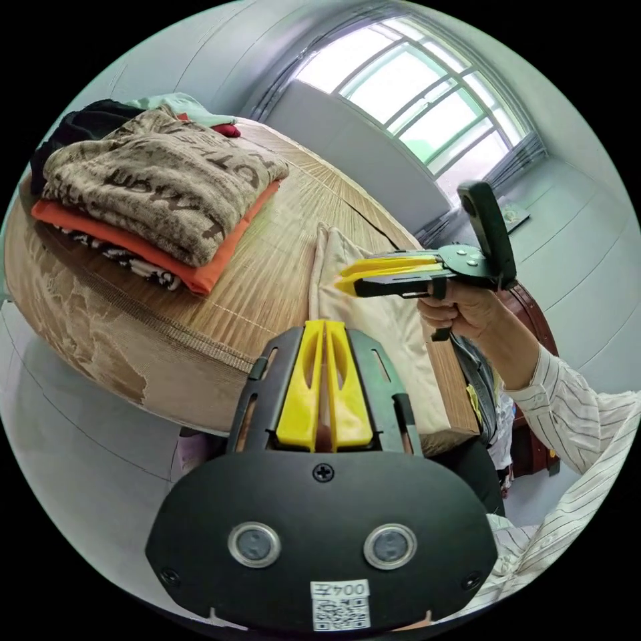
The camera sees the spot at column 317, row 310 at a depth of 25.0 cm.
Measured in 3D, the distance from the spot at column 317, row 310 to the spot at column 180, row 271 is 16.9 cm.
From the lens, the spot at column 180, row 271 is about 14.6 cm away.
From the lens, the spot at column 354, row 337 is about 10.7 cm away.
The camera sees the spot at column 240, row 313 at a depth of 19.2 cm.
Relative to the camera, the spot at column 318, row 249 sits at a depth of 33.3 cm.
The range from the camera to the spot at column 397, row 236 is 111.0 cm.
